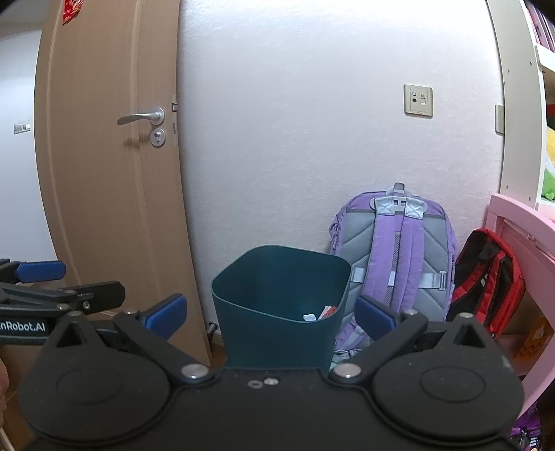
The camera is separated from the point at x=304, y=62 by 0.61 meters.
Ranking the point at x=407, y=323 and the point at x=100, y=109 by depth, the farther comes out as the point at x=100, y=109.
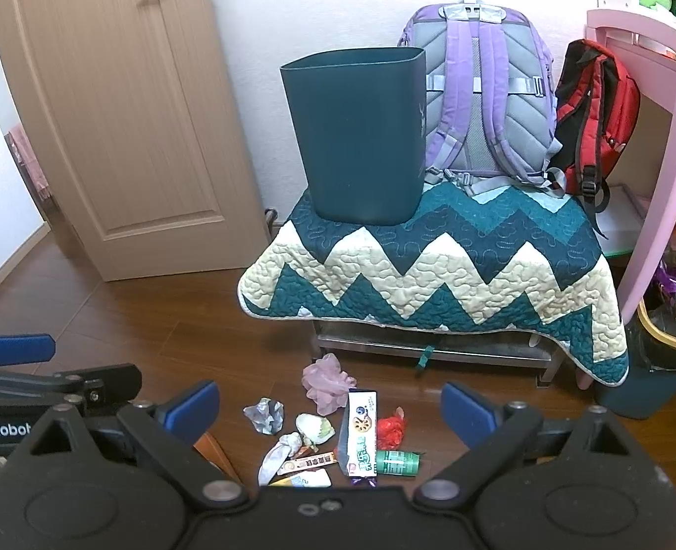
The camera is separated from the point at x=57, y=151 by 0.93 meters.
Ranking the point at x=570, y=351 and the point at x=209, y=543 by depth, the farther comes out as the point at x=570, y=351.
